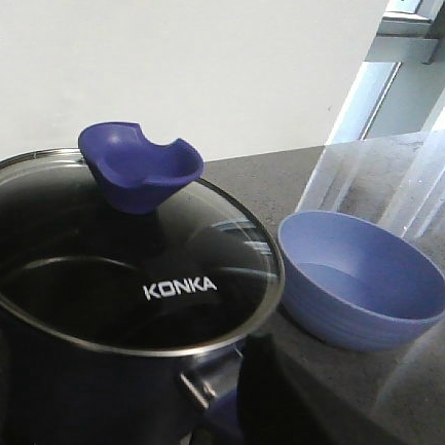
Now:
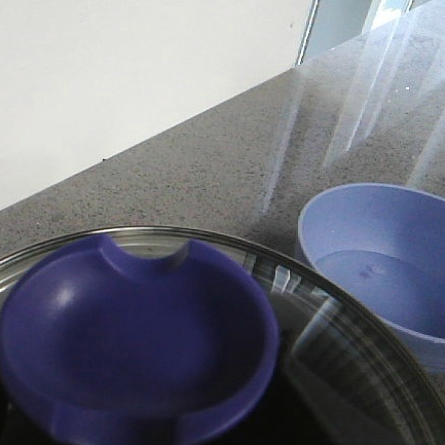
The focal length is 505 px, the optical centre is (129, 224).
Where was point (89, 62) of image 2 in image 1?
[158, 89]
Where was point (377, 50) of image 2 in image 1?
[405, 149]
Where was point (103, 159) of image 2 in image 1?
hidden
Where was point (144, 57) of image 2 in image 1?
[200, 97]
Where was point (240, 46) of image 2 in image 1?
[281, 113]
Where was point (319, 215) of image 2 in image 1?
[300, 227]
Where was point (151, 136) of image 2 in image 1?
hidden
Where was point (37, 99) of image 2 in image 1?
[114, 104]
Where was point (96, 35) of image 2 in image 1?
[167, 70]
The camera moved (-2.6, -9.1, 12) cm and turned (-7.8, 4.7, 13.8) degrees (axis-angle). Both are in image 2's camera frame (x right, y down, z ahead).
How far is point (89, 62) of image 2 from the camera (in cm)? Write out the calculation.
Same point in image 1: (158, 89)
Lens distortion: small
Corrected for the turn = (158, 89) rotated by (7.8, -4.7, -13.8) degrees = (74, 14)
Shift in y = 14 − 62 = -48 px
Pixels from centre = 14 − 224 = -210 px
Depth = (focal length × move down − pixels from centre × move ahead) ÷ shift = (505 × (-9.1) − (-210) × 12) ÷ (-48) = (-4595.5 − (-2520)) ÷ (-48) = -2075.5 ÷ (-48) = 43.2 cm
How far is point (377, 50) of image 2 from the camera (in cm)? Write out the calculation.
Same point in image 1: (405, 149)
Lens distortion: small
Corrected for the turn = (405, 149) rotated by (7.8, -4.7, -13.8) degrees = (329, 22)
Shift in x = 329 − 377 = -48 px
Pixels from centre = 329 − 129 = 200 px
Depth = (focal length × move right − pixels from centre × move ahead) ÷ shift = (505 × (-2.6) − 200 × 12) ÷ (-48) = (-1313 − 2400) ÷ (-48) = -3713 ÷ (-48) = 77.4 cm
